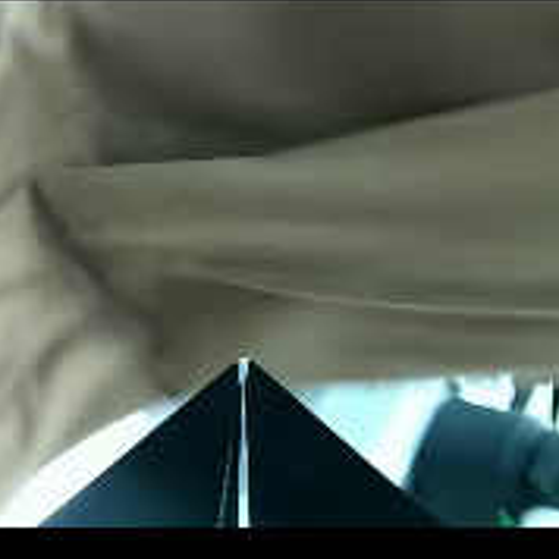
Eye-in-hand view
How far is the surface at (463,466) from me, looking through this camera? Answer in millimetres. Roughly 536 mm
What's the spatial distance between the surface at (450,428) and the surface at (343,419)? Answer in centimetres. Roughly 10.8 cm
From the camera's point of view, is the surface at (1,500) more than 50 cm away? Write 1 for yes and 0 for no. 0
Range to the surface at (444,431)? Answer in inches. Roughly 21.8 in
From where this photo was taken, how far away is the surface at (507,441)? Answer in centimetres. Roughly 53.5 cm
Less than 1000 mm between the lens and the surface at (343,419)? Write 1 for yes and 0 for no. 1
